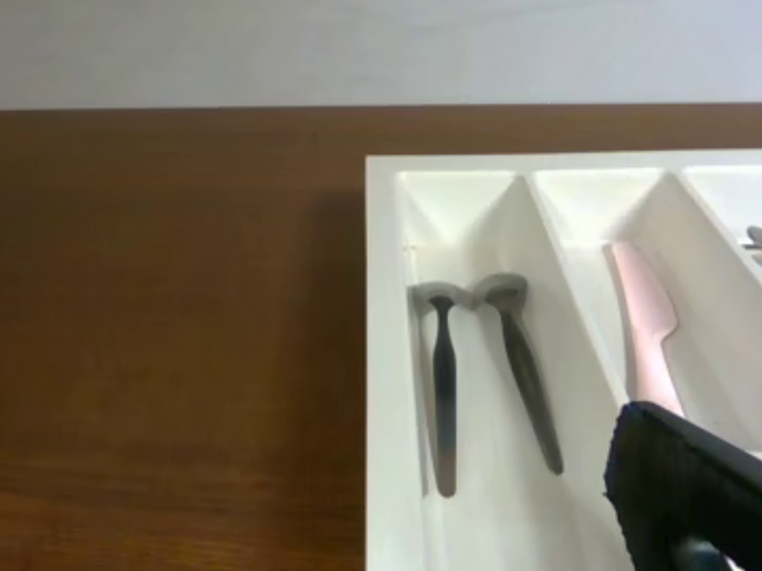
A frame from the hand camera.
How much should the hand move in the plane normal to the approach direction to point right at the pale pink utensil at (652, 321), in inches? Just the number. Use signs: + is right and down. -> 7.2, 5.3
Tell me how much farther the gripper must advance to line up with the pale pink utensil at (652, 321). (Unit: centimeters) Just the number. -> 21.2
